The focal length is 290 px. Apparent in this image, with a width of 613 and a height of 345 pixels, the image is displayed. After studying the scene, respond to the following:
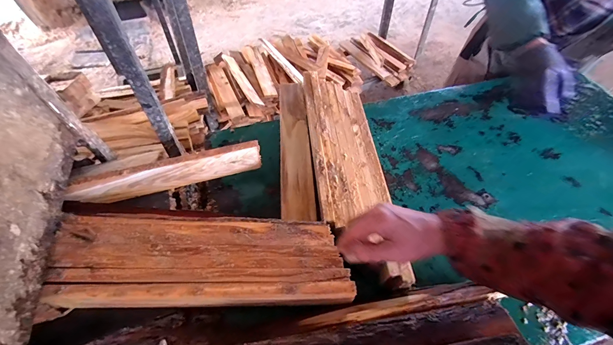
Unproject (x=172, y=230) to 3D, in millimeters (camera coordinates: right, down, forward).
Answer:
(-225, 97, 484)

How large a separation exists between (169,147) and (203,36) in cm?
212.4

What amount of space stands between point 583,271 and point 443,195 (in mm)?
357

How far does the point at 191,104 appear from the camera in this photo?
116.5cm

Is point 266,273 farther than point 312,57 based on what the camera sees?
No

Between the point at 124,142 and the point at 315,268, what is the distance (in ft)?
2.956

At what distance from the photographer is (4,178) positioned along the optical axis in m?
0.385

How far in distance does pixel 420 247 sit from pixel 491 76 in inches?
37.35

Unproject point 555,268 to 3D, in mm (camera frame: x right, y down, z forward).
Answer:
(273, 105, 315)

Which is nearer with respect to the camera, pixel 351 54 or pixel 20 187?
pixel 20 187

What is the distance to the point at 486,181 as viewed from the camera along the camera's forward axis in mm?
669

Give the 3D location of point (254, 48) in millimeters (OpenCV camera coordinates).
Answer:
(-324, -779, 1804)

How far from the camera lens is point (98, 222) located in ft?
1.592

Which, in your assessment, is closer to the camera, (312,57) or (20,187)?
(20,187)

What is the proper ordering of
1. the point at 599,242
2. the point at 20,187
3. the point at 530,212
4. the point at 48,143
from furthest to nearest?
the point at 530,212, the point at 48,143, the point at 20,187, the point at 599,242

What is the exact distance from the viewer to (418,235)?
34.5 centimetres

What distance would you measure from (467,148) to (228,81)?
4.174ft

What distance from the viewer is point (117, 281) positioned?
432 mm

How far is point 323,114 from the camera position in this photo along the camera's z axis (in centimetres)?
70.7

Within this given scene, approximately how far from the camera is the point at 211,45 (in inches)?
98.22

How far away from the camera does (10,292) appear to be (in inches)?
14.05

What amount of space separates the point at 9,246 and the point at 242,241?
29.6cm

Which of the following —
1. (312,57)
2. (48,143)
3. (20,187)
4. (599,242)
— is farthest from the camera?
(312,57)
